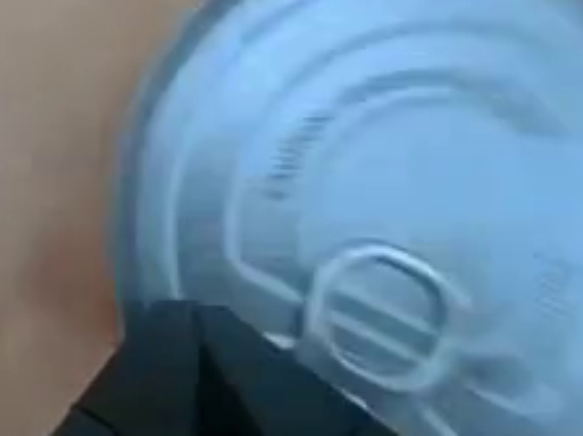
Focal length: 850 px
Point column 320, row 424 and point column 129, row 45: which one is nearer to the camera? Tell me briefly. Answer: Going with point column 320, row 424.
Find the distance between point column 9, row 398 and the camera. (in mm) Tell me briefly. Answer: Maybe 129 mm.
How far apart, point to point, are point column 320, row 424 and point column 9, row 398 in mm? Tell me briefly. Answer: Just about 73 mm.
